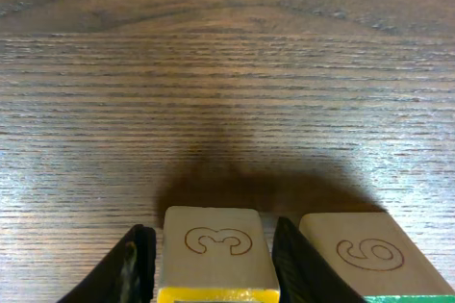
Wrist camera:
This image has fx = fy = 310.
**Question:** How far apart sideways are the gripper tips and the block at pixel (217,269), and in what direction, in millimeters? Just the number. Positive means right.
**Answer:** 5

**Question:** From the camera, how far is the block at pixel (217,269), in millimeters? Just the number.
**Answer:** 79

